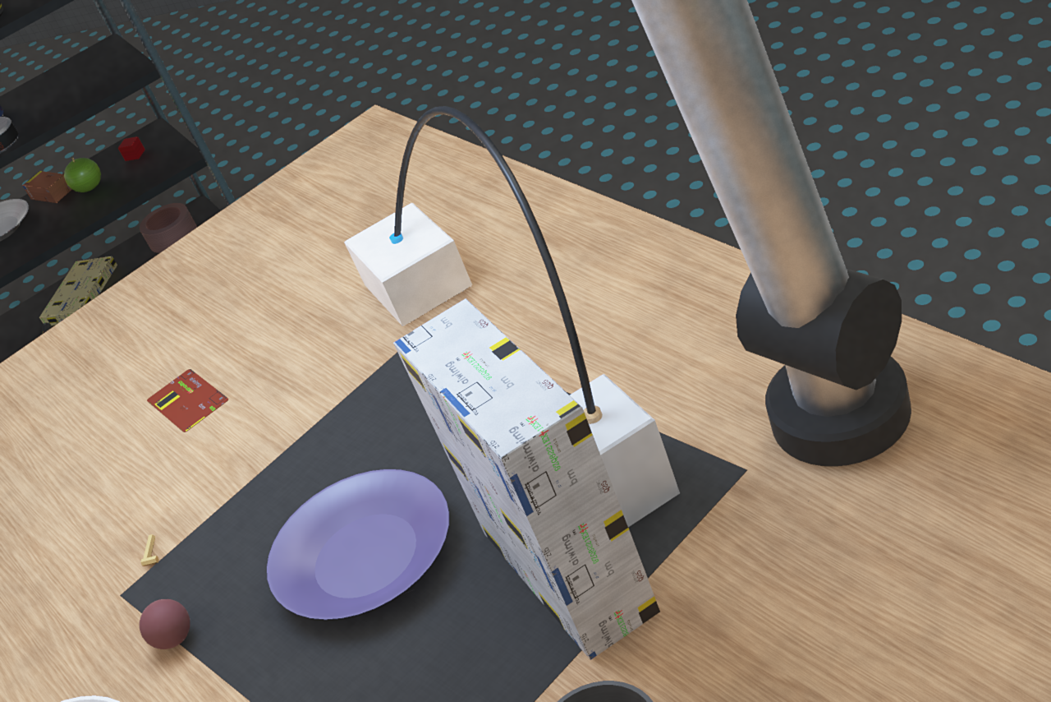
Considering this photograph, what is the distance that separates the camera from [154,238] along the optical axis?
2.846 meters

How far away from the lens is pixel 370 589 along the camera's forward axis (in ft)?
3.683

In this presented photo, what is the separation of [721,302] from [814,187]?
1.068 ft

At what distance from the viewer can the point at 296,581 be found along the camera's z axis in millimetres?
1144

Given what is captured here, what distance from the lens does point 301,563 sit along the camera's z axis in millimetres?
1162

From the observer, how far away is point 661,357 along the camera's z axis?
4.049ft

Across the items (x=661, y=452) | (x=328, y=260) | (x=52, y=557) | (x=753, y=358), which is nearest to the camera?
(x=661, y=452)

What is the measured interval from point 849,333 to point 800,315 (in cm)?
3.7

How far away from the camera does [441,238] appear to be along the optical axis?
1367mm

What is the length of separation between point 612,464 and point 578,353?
3.40 inches

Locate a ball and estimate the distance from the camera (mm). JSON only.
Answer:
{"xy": [164, 624], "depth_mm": 1122}

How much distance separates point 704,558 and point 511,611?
0.150m

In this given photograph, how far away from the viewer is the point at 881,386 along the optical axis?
107.7cm

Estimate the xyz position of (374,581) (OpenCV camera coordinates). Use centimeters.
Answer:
(-12.0, 18.3, 112.8)

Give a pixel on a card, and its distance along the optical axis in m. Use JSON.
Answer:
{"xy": [187, 400], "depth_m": 1.399}

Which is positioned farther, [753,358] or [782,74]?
[782,74]

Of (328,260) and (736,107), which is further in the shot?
(328,260)

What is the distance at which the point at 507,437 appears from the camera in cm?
89.4

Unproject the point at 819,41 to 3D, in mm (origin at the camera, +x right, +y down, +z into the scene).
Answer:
(571, -600, 2748)
